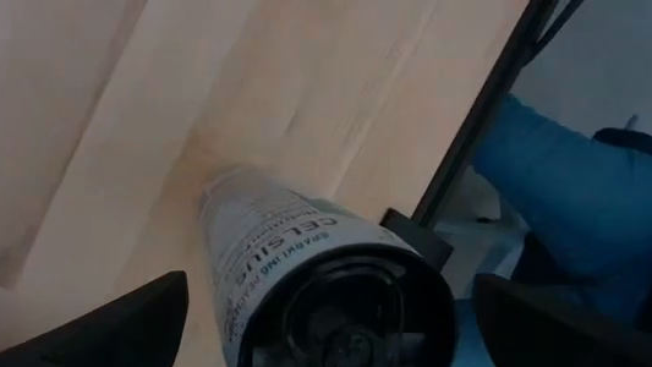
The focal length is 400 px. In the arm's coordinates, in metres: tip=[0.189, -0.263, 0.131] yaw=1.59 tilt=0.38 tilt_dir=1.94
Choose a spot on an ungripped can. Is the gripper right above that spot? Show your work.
Ungripped can: at (312, 307)
Going straight down, the gripper lands at: (338, 292)
Error right in the image ≈ -0.013 m
Error up in the image ≈ 0.003 m
Image right, in the arm's axes = (cos(yaw), sin(yaw)) = (cos(1.59), sin(1.59)) = (-0.019, 1.000)
Image up, in the arm's axes = (-sin(yaw), cos(yaw)) = (-1.000, -0.019)
Move = error right · image right + error up · image up = -0.013 · (-0.019, 1.000) + 0.003 · (-1.000, -0.019) = (-0.003, -0.013) m
Goal = tip + move = (0.189, -0.263) + (-0.003, -0.013) = (0.186, -0.276) m
Distance to move = √((-0.003)² + (-0.013)²) = 0.013 m
Lined up (within 0.02 m)? 0.013 < 0.02, so yes
